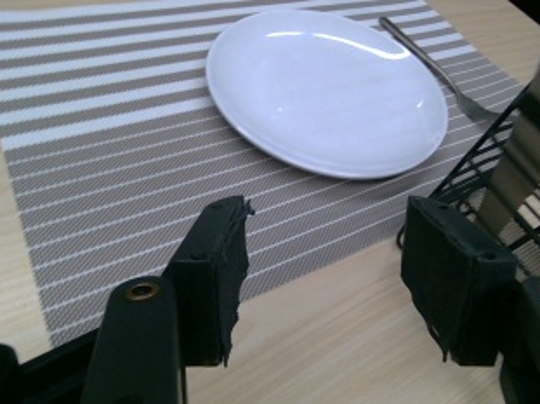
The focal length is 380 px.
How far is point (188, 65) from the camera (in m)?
0.313
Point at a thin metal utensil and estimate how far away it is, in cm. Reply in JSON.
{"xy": [478, 113], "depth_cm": 34.8}
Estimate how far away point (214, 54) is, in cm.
30.0
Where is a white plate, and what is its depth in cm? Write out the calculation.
Location: (323, 91)
Edges: (212, 45), (438, 142)
Span in pixels = sqrt((438 - 212)^2 + (142 - 45)^2) = 246 px
True span: about 19.7 cm
Distance = focal length * true span / span in pixels = 380 * 19.7 / 246 = 30.4 cm
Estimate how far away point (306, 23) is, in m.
0.353
